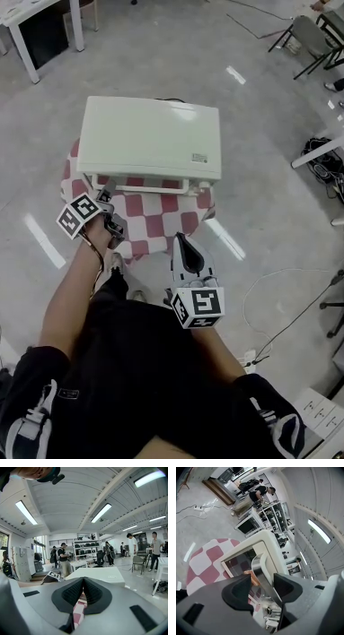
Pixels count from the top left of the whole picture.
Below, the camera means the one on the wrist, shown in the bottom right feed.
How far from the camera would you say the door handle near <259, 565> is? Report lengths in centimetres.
8.0cm
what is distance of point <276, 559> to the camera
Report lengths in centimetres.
10.9cm
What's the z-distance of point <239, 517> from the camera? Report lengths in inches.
67.0in
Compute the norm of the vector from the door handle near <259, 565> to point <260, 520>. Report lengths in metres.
1.870m
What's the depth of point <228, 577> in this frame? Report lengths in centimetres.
22.0cm
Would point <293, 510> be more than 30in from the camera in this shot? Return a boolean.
True
